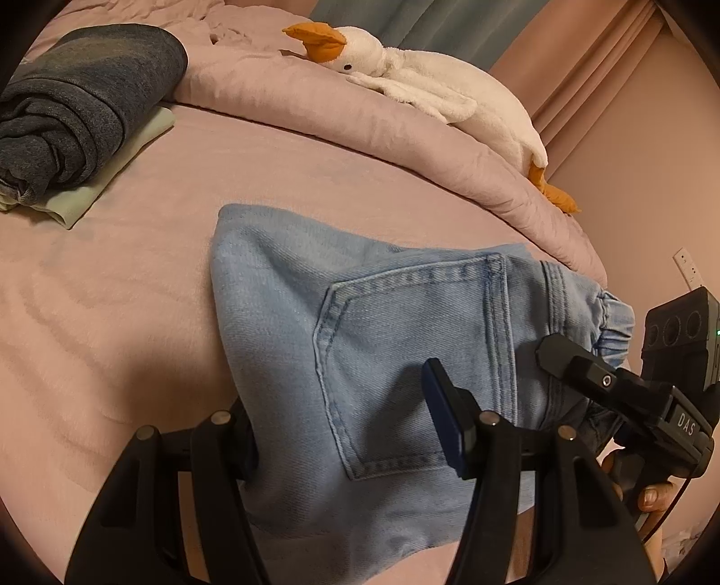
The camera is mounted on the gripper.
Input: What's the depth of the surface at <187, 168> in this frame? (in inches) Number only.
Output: 7.5
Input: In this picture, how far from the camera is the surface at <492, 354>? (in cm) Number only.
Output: 12.2
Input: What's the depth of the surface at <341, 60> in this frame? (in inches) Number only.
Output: 15.2
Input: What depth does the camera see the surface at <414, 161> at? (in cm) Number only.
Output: 35.0
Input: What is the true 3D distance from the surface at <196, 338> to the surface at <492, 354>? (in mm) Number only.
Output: 154
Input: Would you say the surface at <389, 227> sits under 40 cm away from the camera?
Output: yes
